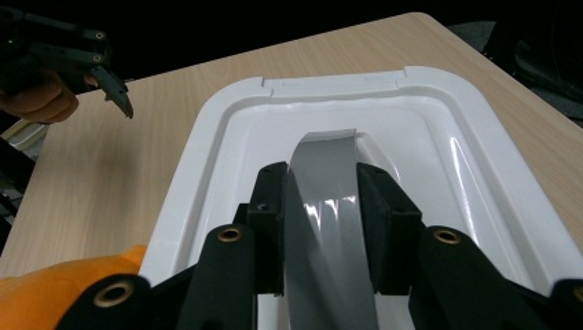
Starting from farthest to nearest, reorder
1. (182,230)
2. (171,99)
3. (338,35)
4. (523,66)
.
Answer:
1. (523,66)
2. (338,35)
3. (171,99)
4. (182,230)

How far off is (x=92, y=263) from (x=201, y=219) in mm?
114

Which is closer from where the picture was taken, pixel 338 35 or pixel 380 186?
pixel 380 186

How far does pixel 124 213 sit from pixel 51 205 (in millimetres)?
91

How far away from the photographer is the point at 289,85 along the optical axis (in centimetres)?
19.9

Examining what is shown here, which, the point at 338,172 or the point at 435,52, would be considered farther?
the point at 435,52

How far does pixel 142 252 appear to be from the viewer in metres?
0.206

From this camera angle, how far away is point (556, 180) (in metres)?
0.277

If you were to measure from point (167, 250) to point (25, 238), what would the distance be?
29.6 cm

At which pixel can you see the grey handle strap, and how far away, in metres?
(323, 206), 0.087 metres

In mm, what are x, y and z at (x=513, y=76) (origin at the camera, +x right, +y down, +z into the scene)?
(1045, -421, 1388)

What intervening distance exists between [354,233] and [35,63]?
0.889 feet

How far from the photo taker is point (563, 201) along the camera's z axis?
10.37 inches

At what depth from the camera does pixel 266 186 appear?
8.7 centimetres

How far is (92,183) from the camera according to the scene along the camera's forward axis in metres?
0.338

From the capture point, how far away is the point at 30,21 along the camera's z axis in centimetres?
22.4

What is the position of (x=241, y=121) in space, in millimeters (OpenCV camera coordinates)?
(-31, -27, 185)

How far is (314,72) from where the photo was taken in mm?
426
